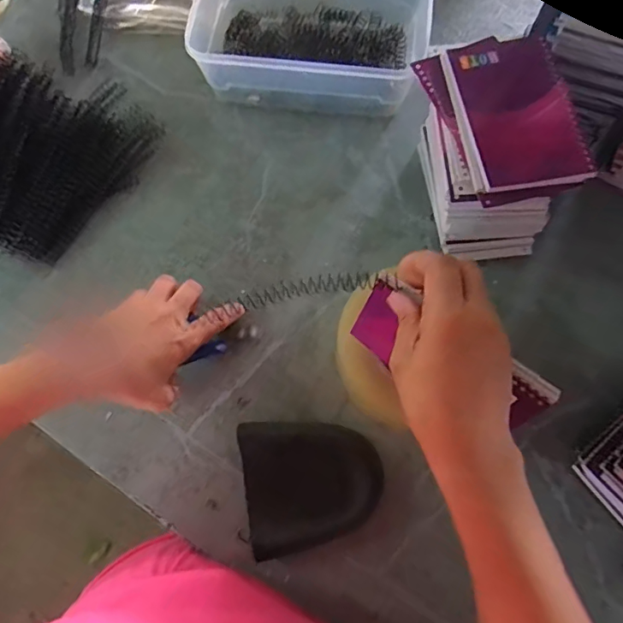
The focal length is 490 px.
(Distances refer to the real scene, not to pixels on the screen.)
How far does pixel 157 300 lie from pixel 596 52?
417mm

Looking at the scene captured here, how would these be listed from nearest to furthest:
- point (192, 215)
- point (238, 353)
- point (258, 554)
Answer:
point (258, 554) → point (238, 353) → point (192, 215)

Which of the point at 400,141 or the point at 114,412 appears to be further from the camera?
the point at 400,141

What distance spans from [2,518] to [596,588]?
51.71 inches

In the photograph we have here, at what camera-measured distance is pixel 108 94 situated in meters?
0.536

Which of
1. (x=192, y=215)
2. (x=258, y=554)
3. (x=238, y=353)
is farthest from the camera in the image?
(x=192, y=215)

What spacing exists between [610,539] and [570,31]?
411 millimetres

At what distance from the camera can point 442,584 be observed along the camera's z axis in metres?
0.372

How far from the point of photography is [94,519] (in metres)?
1.191

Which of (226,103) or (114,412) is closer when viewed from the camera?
(114,412)

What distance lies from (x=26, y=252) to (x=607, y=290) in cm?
54.3

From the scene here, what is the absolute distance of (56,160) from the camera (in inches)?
18.37

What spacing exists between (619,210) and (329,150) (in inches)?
11.51

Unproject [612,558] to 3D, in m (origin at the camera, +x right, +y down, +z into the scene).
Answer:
(0.232, 0.190, 0.379)

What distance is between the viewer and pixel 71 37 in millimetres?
565

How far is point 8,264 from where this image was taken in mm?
457

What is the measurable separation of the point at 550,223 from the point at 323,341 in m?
0.255

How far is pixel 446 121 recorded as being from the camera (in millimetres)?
392

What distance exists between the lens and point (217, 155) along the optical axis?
1.677 feet

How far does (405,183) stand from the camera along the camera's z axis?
495 mm

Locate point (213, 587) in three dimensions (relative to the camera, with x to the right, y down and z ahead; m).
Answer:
(-0.062, 0.174, 0.309)

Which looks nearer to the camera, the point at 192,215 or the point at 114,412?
the point at 114,412

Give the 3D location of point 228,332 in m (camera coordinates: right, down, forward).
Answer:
(-0.073, 0.019, 0.436)
